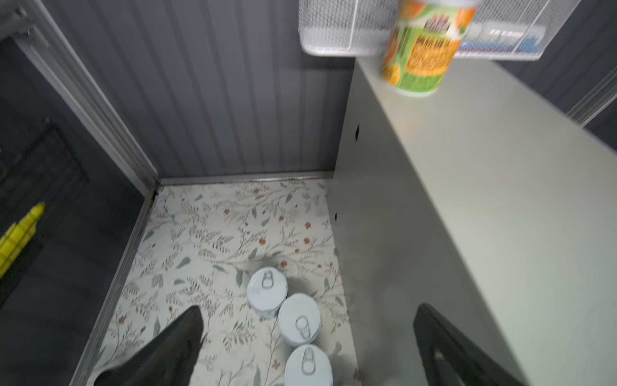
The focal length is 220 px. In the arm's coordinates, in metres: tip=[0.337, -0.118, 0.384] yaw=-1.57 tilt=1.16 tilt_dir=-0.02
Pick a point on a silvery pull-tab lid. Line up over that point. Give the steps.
Silvery pull-tab lid: at (309, 367)
Where the gripper would land: (299, 368)
Offset right in the image ≈ 0.016 m
Offset up in the image ≈ 0.000 m
Image right, in the arm's axes = (cos(yaw), sin(yaw)) = (cos(-1.57), sin(-1.57)) = (0.001, -1.000)
Image up, in the arm's axes = (-sin(yaw), cos(yaw)) = (1.000, 0.001)
Move = offset right × image right + offset up × image up = 0.016 × (0.001, -1.000) + 0.000 × (1.000, 0.001) = (0.000, -0.016) m
Target = tip + move = (0.337, -0.118) + (0.000, -0.016) = (0.337, -0.134) m
Length of the move = √(0.000² + (-0.016)²) = 0.016 m
Lined up to begin with (within 0.02 m)? 0.016 < 0.02, so yes
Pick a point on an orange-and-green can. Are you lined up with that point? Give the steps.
Orange-and-green can: at (431, 26)
Where the gripper would land: (299, 368)
Offset right in the image ≈ 0.118 m
Offset up in the image ≈ 0.222 m
Image right, in the arm's axes = (cos(yaw), sin(yaw)) = (cos(-1.57), sin(-1.57)) = (0.001, -1.000)
Image up, in the arm's axes = (-sin(yaw), cos(yaw)) = (1.000, 0.001)
Move = offset right × image right + offset up × image up = 0.118 × (0.001, -1.000) + 0.222 × (1.000, 0.001) = (0.222, -0.118) m
Target = tip + move = (0.337, -0.118) + (0.222, -0.118) = (0.559, -0.236) m
Length of the move = √(0.222² + (-0.118)²) = 0.251 m
Lined up (within 0.02 m)? 0.251 ≥ 0.02, so no
